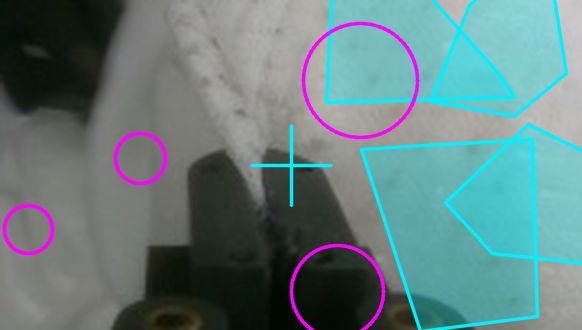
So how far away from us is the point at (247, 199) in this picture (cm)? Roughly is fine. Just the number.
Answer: 10
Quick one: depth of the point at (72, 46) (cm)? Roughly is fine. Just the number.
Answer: 16
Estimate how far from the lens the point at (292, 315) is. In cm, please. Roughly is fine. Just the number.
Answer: 8
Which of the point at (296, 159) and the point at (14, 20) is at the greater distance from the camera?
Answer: point at (14, 20)
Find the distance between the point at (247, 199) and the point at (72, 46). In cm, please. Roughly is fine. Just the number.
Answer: 9
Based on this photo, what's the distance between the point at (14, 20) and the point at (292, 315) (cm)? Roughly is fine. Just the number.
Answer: 11
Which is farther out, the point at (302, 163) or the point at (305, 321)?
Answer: point at (302, 163)
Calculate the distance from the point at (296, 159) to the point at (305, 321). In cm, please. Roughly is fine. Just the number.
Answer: 4
